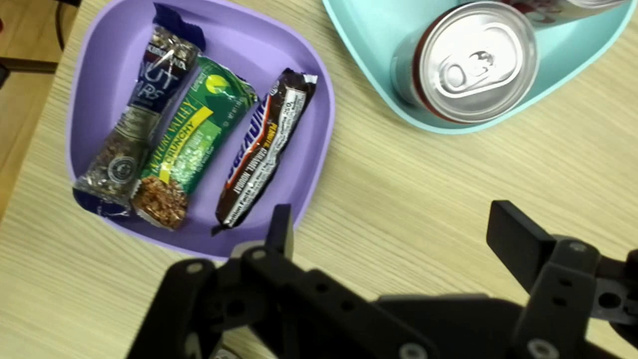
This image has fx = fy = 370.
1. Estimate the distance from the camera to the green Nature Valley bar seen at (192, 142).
0.262 m.
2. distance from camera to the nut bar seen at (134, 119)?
0.258 m.
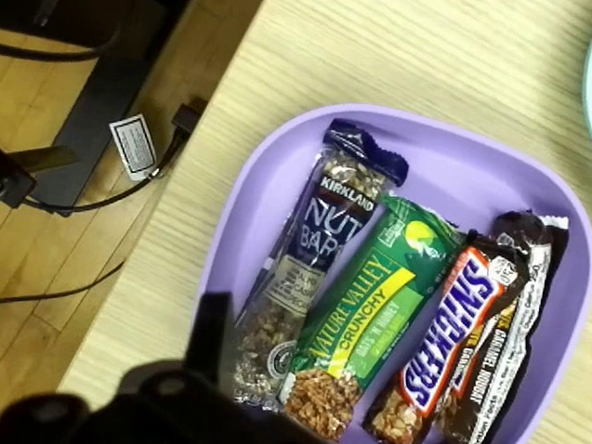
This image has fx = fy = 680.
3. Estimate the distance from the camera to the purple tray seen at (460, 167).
0.344 m.
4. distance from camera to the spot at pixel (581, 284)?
0.332 m.
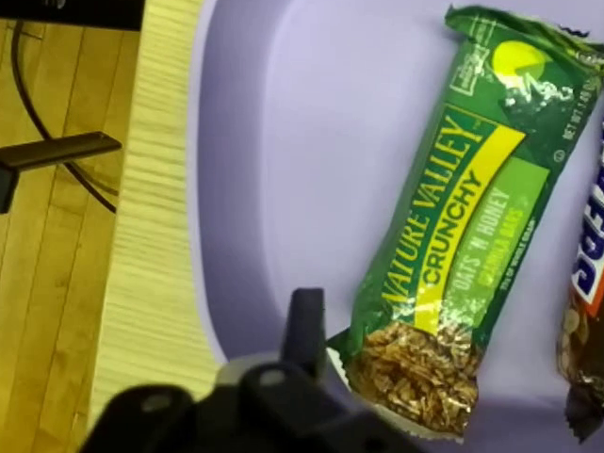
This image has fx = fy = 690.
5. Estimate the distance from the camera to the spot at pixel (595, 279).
0.198 m.
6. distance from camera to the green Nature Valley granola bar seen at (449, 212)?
0.203 m.
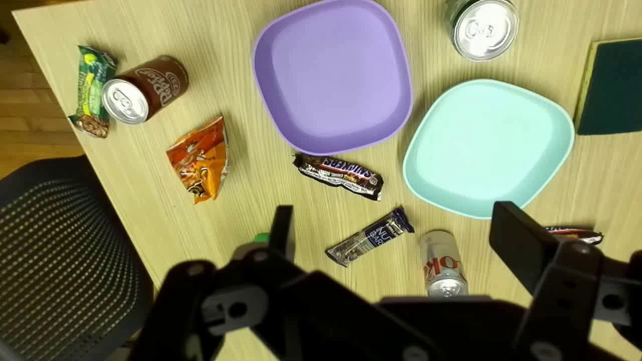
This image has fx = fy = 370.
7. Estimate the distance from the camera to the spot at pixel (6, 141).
1.559 m.
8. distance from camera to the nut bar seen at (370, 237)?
0.577 m.
